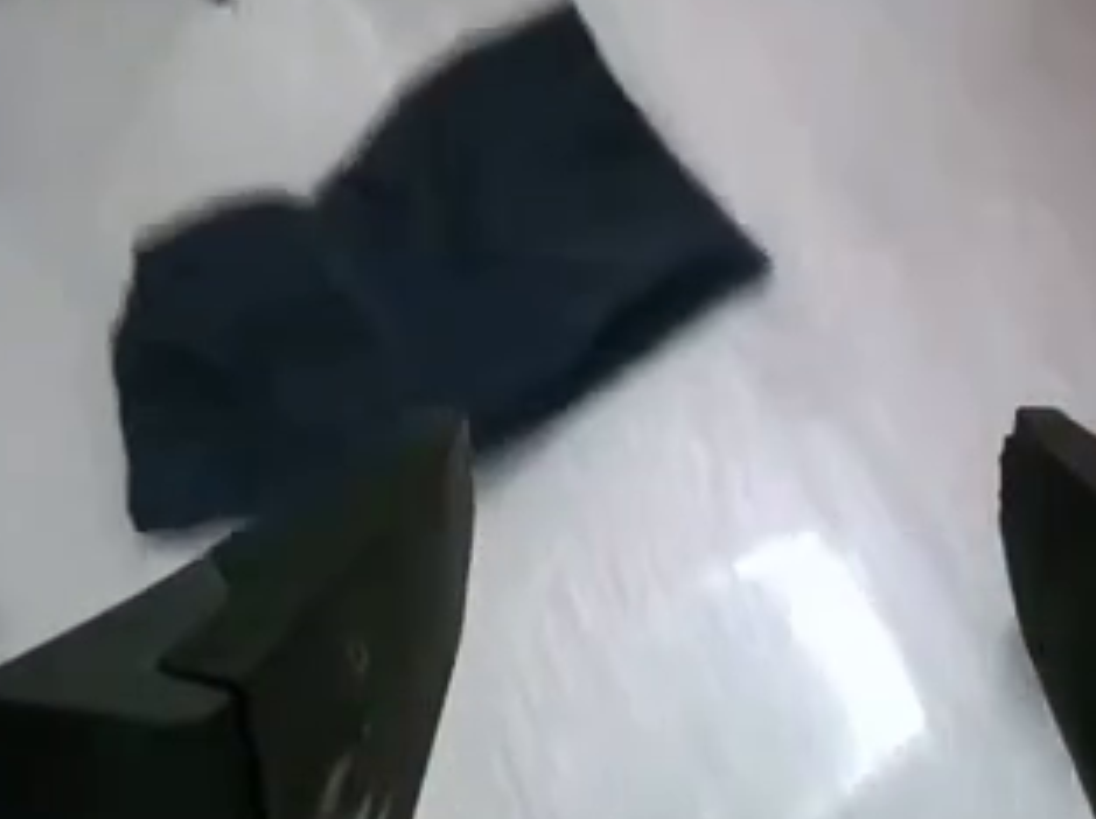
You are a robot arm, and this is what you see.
What is the maximum extent of the black garment at pixel [509, 246]? Tell me briefly.

Best guess, 29.2cm.

How much distance separates the camera from the black garment at pixel [509, 246]? Tell me briefly.

54.3cm.

